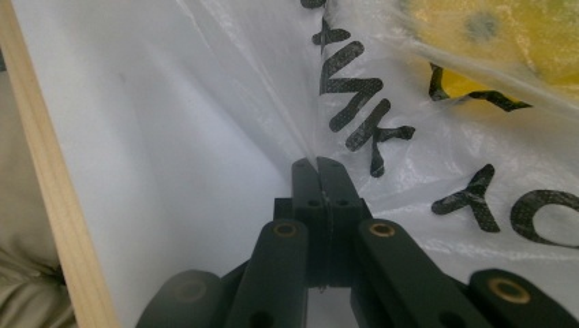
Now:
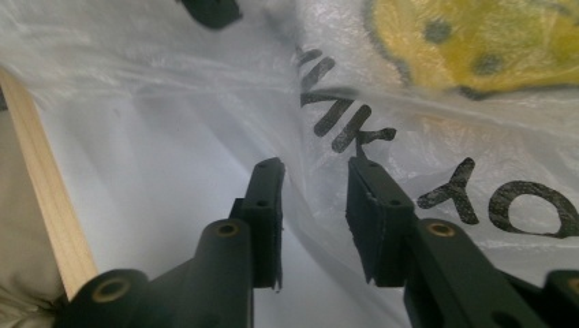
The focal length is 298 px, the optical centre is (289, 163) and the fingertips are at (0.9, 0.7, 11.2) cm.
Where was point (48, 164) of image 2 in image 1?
[47, 132]
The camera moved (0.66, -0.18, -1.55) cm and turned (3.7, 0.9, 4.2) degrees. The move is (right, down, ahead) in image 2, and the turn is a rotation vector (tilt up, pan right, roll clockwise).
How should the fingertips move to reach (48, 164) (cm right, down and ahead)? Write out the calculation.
In image 1: (47, 132)
Lens distortion: small
With the camera's turn undone = (47, 132) rotated by (-3.7, -0.9, -4.2) degrees = (39, 169)
Parallax in x = 39 - 48 = -9 px, too small to triangulate
Depth by eye ≈ 15.1 cm
Right of the camera = (x - centre x) × depth / focal length = (48 - 289) × 15.1 / 298 = -12.2 cm
Down from the camera = (y - centre y) × depth / focal length = (164 - 163) × 15.1 / 298 = 0.1 cm
From the fingertips = (right, down, depth) - fingertips = (-12.2, 0.1, 15.1) - (0.9, 0.7, 11.2) = (-13.1, -0.6, 3.9) cm
Is that point where the fingertips would close? no
